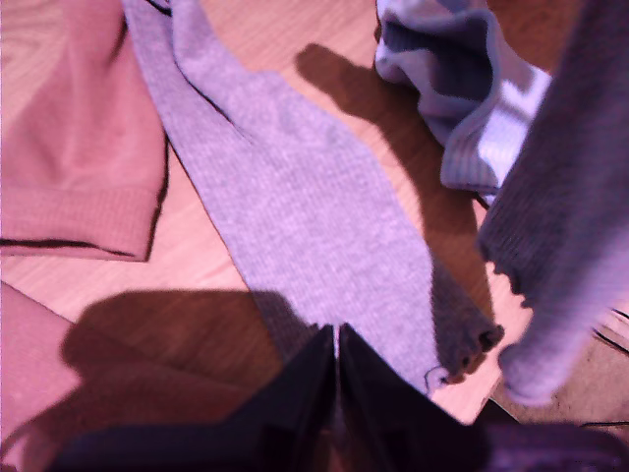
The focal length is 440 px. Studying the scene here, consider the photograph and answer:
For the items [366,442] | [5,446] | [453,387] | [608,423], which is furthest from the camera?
[608,423]

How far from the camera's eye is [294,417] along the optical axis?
82 millimetres

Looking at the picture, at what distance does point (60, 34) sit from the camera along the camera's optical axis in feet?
0.753

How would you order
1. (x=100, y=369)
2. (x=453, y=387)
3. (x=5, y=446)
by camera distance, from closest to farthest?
1. (x=5, y=446)
2. (x=100, y=369)
3. (x=453, y=387)

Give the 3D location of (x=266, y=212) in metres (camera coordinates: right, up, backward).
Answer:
(-0.024, 0.013, -0.198)

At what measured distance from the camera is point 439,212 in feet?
0.708

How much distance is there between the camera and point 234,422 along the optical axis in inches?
3.11

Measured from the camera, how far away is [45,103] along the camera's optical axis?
0.670 feet

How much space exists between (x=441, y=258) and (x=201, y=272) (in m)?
0.108

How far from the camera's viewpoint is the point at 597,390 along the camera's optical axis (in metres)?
0.988

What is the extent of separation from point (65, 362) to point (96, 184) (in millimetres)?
74

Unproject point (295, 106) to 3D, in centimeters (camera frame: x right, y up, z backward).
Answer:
(-1.3, 6.5, -21.6)

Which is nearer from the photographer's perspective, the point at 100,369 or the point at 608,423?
the point at 100,369

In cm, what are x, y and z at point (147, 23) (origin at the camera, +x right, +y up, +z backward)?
(-8.0, 10.0, -20.6)

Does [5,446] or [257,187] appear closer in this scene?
[5,446]

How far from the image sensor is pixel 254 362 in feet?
0.572

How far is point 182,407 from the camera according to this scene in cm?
15.8

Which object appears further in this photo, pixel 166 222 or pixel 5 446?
pixel 166 222

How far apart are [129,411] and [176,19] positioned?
0.172 metres

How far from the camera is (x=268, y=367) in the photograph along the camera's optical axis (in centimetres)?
17.4

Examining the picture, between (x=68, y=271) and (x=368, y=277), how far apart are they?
122 mm

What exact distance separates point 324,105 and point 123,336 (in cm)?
14.7

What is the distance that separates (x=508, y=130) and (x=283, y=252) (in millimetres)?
121
